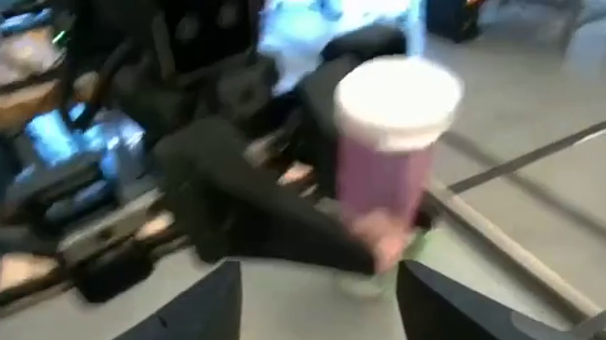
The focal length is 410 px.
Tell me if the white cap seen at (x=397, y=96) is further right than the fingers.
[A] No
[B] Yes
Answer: [B]
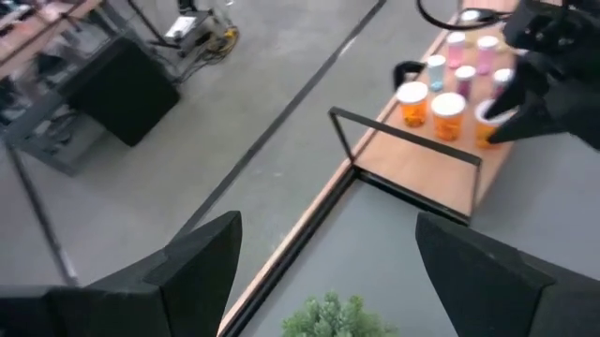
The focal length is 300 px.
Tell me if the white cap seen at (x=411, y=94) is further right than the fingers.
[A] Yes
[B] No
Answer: [A]
